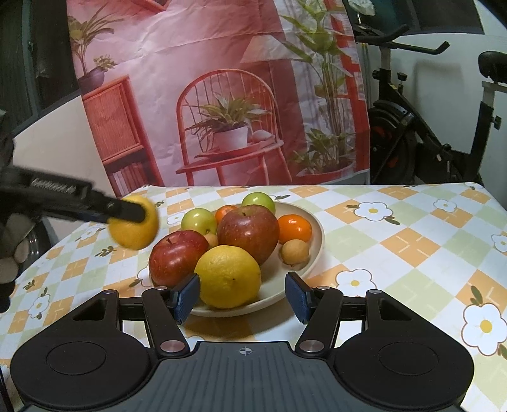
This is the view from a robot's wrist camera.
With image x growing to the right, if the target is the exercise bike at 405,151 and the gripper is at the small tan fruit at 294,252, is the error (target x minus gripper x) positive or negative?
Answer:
positive
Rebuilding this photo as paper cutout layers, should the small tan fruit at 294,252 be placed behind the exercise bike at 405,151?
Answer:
no
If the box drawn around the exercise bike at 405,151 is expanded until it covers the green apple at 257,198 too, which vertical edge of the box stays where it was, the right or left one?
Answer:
right
